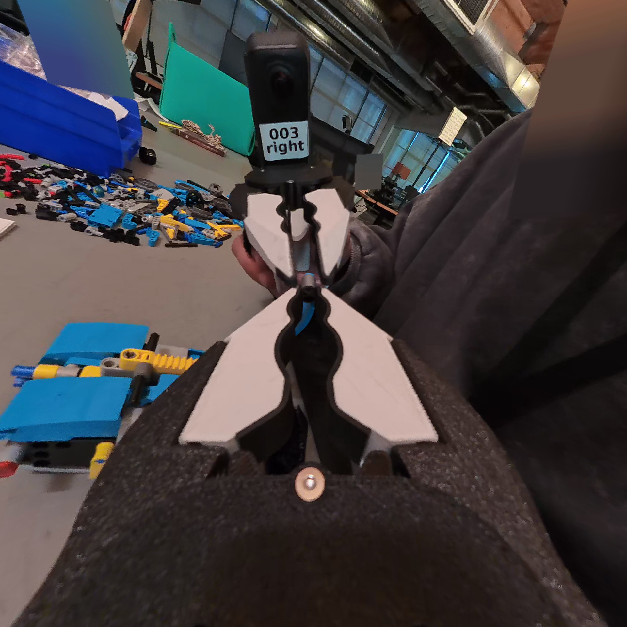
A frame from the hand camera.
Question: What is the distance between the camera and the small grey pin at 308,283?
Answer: Approx. 0.134 m

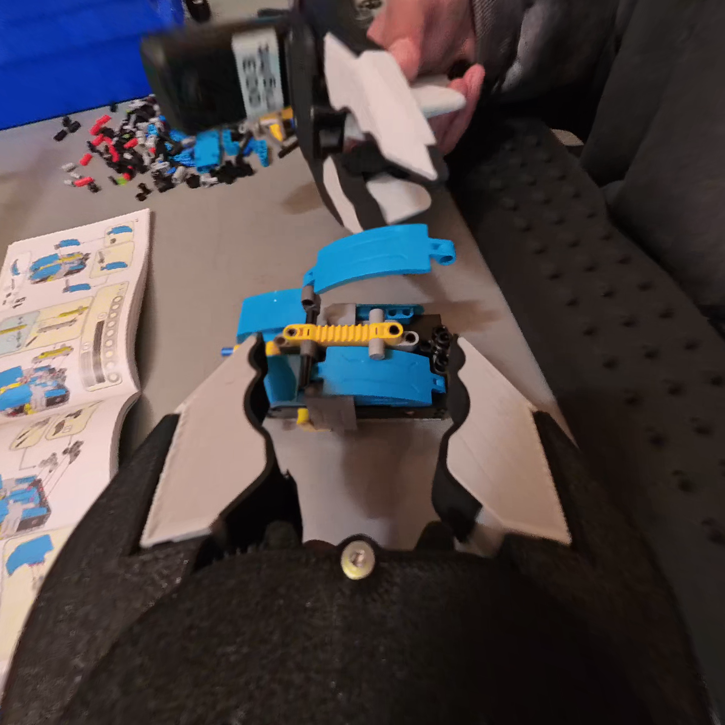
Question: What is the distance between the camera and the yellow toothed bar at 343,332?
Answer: Approx. 0.139 m

